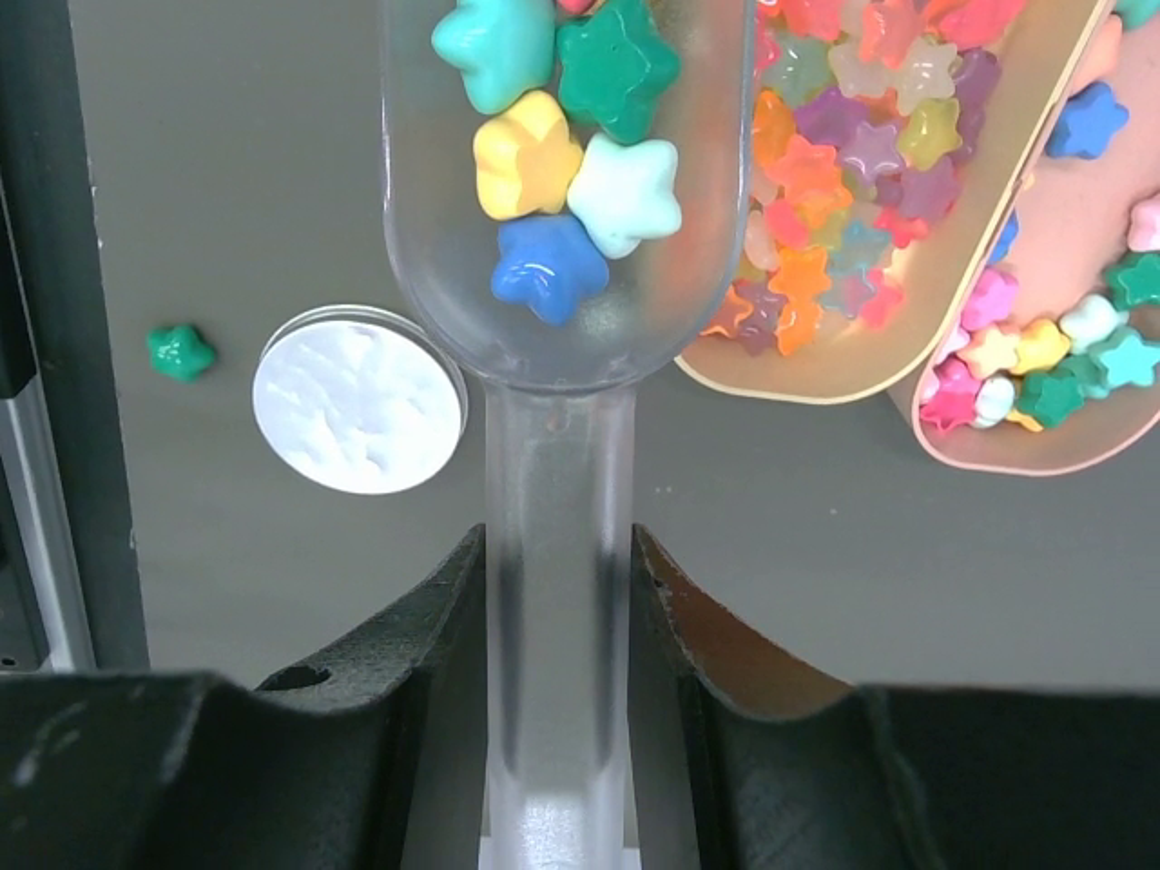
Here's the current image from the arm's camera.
Q: Teleop here, how wide is the blue star located at <553, 267> so I can set the jaws?
A: around 1.6 cm
Q: Along the viewing direction, how far away is the tan oval dish located at <852, 363>?
A: around 26.7 cm
Q: distance camera the blue star located at <553, 267>
A: around 10.3 cm
